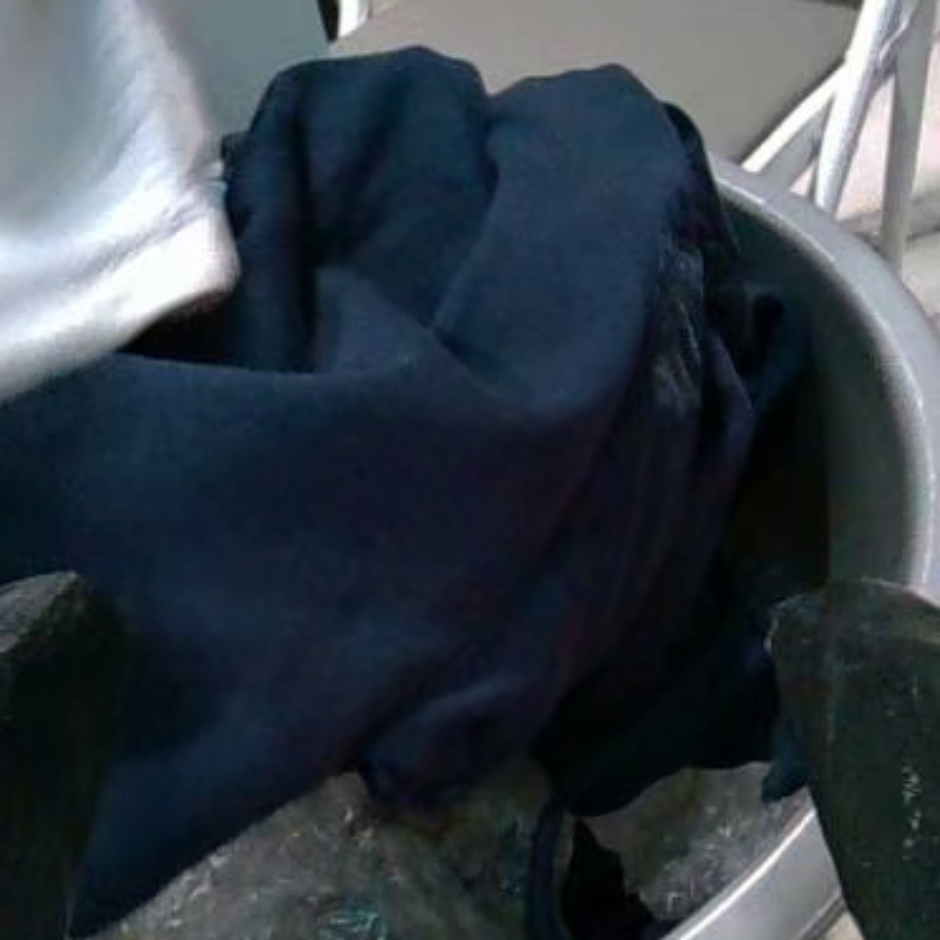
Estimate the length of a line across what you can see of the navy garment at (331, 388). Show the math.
True span: about 12.8 cm
Edges: (235, 153), (487, 768)
Span in the image = sqrt((487 - 235)^2 + (768 - 153)^2) = 665 px
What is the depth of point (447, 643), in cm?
17.6
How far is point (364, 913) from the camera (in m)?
0.20
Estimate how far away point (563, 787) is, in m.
0.22
